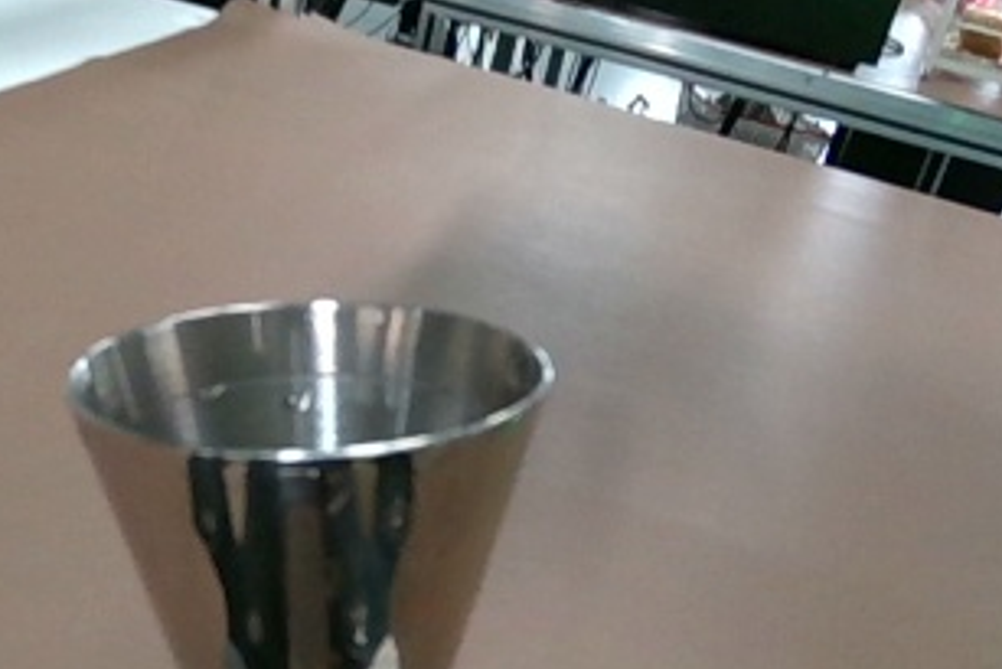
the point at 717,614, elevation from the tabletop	0.00 m
